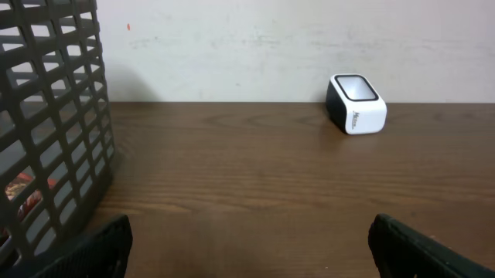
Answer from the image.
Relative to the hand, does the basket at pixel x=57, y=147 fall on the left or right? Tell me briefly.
Left, judging by the image.

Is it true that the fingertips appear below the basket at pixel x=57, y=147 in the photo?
Yes.

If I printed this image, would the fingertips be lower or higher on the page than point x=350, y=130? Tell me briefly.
In the image, the fingertips appear lower than point x=350, y=130.

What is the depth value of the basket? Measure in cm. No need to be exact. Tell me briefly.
Around 23 cm.

